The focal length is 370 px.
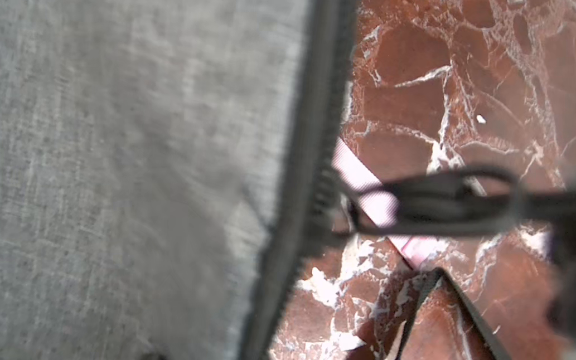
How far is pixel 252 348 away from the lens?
0.069 m

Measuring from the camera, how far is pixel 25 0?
0.250 feet

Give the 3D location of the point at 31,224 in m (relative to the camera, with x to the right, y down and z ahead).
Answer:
(-0.066, 0.011, 0.086)

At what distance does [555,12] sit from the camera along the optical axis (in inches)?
16.02

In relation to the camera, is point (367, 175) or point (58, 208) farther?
point (367, 175)

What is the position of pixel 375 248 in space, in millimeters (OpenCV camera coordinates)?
(55, 43, 277)

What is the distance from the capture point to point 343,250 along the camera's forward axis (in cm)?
26.8

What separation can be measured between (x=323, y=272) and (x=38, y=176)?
0.660 feet

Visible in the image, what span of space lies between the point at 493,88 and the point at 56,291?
1.187ft

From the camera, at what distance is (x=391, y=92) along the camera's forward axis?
31.7cm

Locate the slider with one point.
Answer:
[335,202]

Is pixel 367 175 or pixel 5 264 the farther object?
pixel 367 175

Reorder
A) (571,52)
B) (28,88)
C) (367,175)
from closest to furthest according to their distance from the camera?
(28,88)
(367,175)
(571,52)

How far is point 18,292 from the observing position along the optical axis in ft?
0.288

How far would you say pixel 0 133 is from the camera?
82 mm

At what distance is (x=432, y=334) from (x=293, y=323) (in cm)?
9.5

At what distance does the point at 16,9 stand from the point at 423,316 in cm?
27.8

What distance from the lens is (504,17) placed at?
383mm
